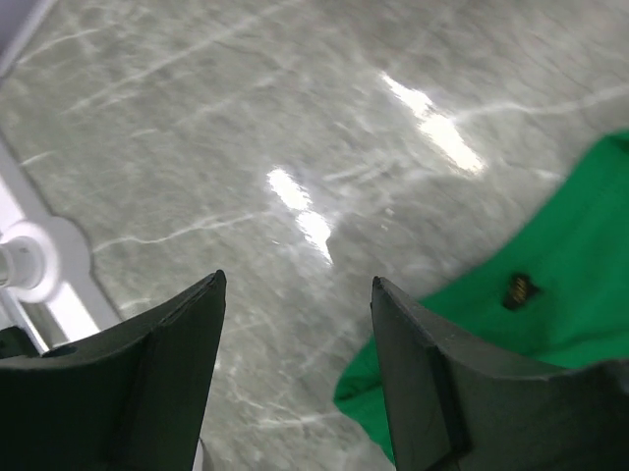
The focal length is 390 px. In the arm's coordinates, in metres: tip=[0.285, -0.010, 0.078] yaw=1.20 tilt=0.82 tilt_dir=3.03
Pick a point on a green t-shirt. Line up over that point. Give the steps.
Green t-shirt: at (550, 285)
Going straight down, the gripper lands at: (336, 258)
Error right in the image ≈ 0.107 m
Error up in the image ≈ -0.007 m
Image right, in the arm's axes = (cos(yaw), sin(yaw)) = (cos(1.20), sin(1.20)) = (0.362, 0.932)
Image up, in the arm's axes = (-sin(yaw), cos(yaw)) = (-0.932, 0.362)
Move = error right × image right + error up × image up = 0.107 × (0.362, 0.932) + (-0.007) × (-0.932, 0.362) = (0.045, 0.097) m
Target = tip + move = (0.285, -0.010) + (0.045, 0.097) = (0.330, 0.087) m
Distance to move = √(0.045² + 0.097²) = 0.107 m
Lined up already (within 0.02 m)? 0.107 ≥ 0.02, so no
